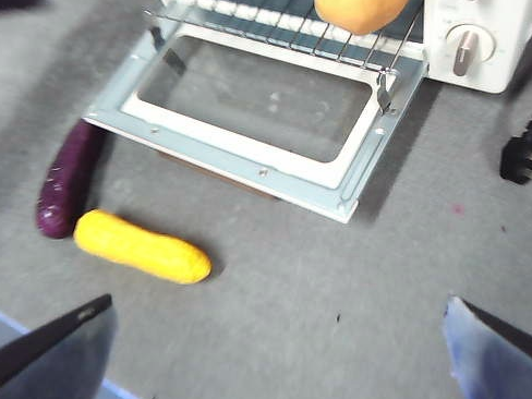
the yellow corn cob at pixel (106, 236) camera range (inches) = 17.0
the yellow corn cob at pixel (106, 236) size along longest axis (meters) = 0.131
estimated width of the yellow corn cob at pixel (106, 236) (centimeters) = 3.3
